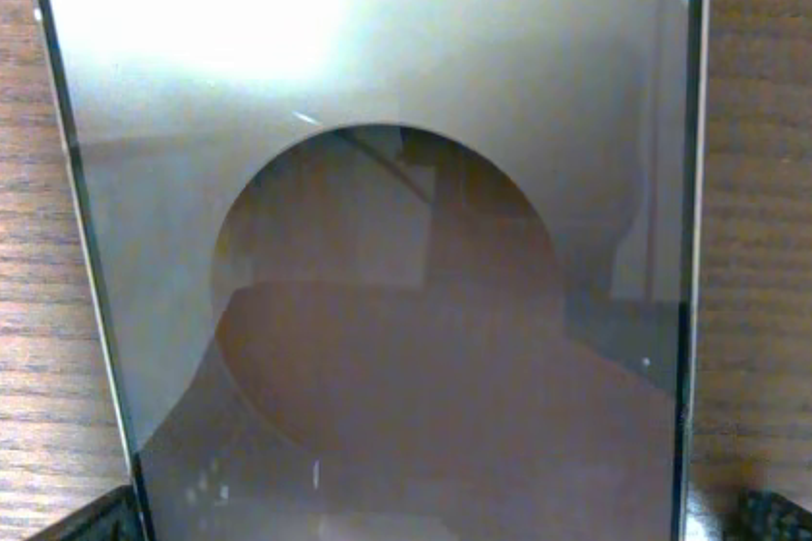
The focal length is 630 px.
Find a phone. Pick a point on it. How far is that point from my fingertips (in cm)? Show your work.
Where the fingertips would meet: pixel (460, 525), depth ≈ 9.5 cm
Phone: pixel (381, 136), depth ≈ 7.5 cm
Forward = object depth - fingertip depth = 7.5 - 9.5 = -2.0 cm
Right of the fingertips ≈ -0.9 cm
Down from the fingertips ≈ -5.4 cm
Total distance = √(forward² + right² + down²) = √((-2.0)² + (-0.9)² + (-5.4)²) = 5.8 cm
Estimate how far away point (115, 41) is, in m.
0.072
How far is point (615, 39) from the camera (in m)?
0.071
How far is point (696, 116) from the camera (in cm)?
7.6
